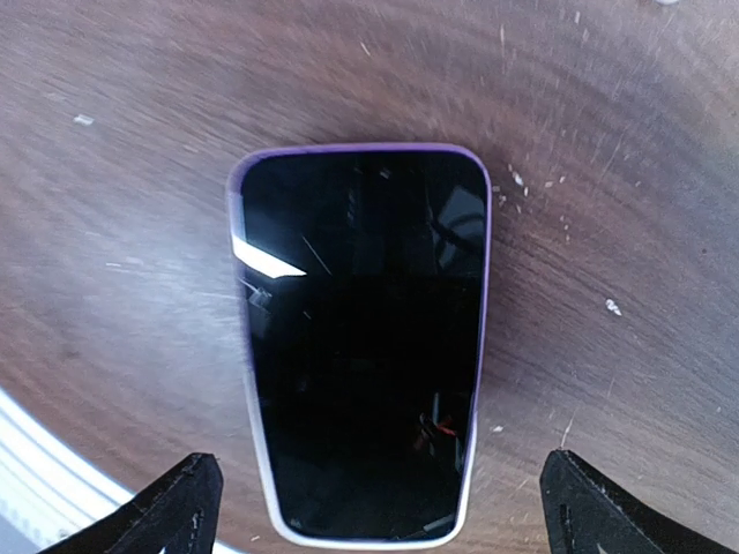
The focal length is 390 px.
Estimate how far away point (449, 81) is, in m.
0.119
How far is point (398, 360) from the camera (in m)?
0.125
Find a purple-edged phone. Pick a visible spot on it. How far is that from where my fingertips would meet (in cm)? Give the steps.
Where the fingertips would meet: pixel (381, 484), depth ≈ 9.2 cm
Purple-edged phone: pixel (360, 241), depth ≈ 11.9 cm
Forward = object depth - fingertip depth = 11.9 - 9.2 = 2.7 cm
Right of the fingertips ≈ -0.6 cm
Down from the fingertips ≈ -6.4 cm
Total distance = sqrt(forward^2 + right^2 + down^2) = sqrt(2.7^2 + (-0.6)^2 + (-6.4)^2) = 7.0 cm
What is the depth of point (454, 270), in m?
0.120
